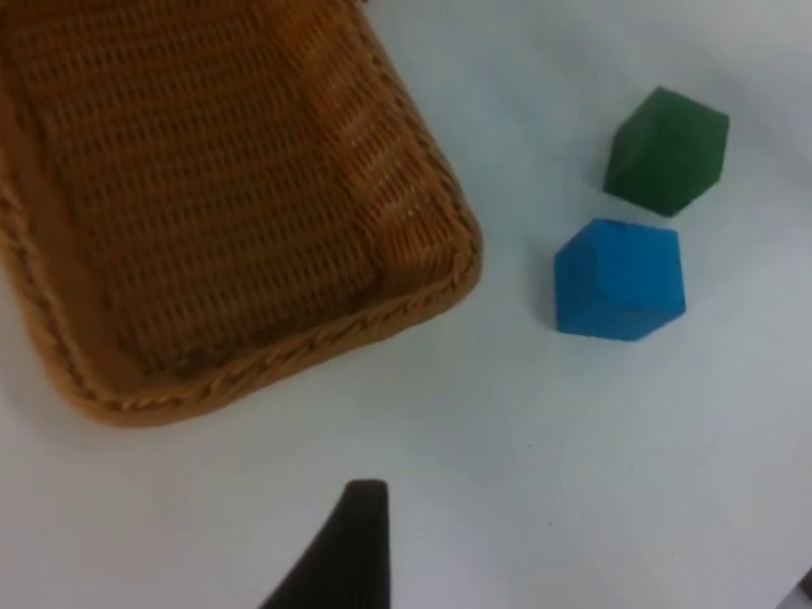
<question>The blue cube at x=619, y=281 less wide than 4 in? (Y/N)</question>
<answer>Y</answer>
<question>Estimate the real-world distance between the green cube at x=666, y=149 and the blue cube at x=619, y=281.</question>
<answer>3.7 in</answer>
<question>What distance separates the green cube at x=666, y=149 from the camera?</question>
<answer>17.5 in</answer>
